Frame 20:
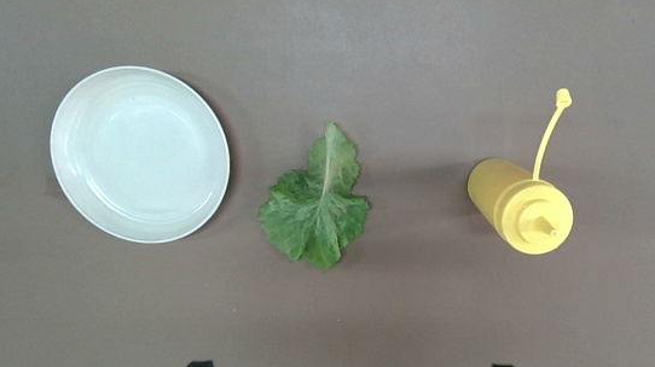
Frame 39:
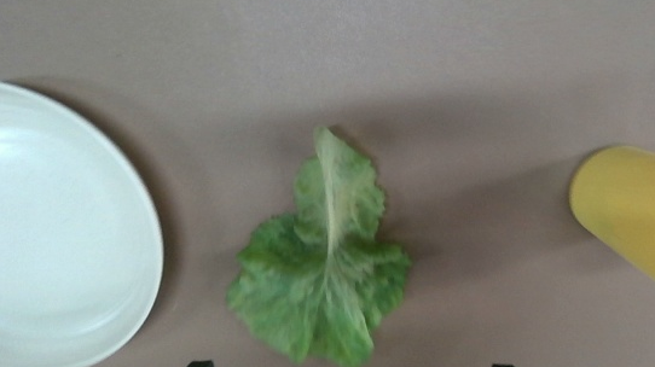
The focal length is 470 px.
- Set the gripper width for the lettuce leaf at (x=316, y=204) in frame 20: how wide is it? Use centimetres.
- 14.3 centimeters
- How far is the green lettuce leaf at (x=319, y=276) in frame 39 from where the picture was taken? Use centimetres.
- 32.1 centimeters
